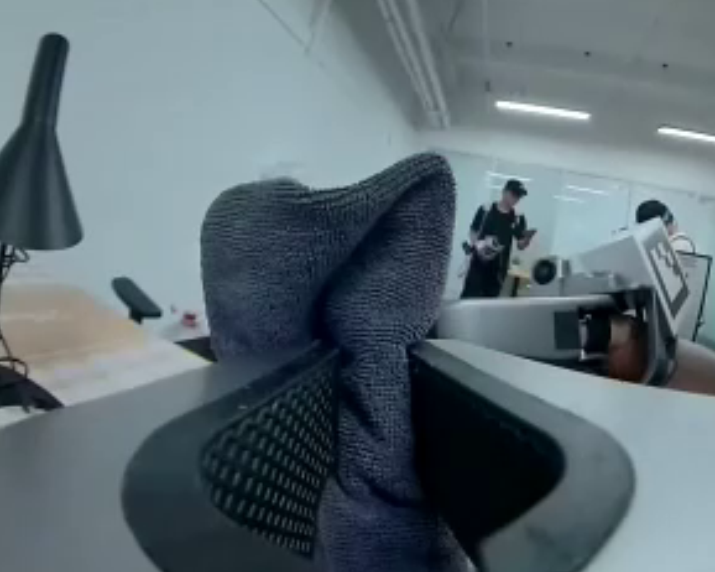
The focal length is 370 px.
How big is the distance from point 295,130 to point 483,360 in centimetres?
256.2

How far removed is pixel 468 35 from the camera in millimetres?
3872

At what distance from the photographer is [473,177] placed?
5001mm

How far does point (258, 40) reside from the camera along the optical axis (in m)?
1.71

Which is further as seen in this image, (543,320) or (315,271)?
(543,320)

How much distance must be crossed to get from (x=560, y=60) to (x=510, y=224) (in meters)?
2.55

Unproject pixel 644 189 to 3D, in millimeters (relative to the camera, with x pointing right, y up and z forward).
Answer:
(3959, 1054, 4265)

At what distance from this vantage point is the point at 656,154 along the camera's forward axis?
4.10 meters

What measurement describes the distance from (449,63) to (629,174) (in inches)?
117.80

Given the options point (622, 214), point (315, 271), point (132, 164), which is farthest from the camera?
point (622, 214)

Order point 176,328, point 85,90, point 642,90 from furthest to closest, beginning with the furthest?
point 642,90 > point 176,328 > point 85,90

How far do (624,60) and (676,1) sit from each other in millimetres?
1335

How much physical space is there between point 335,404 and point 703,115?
628.2cm

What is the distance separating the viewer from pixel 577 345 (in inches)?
6.72

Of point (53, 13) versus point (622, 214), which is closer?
point (53, 13)

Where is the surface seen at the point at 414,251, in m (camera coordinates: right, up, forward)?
(0.015, 0.009, 0.101)

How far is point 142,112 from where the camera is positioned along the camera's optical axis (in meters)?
1.27

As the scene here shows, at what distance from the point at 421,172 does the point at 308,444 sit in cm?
7.9

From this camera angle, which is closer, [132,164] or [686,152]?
[132,164]

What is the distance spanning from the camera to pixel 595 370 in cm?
19.2

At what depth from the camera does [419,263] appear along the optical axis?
10.2cm

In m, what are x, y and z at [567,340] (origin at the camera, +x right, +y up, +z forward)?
(0.098, -0.031, 0.171)

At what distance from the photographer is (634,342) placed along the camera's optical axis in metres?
0.19
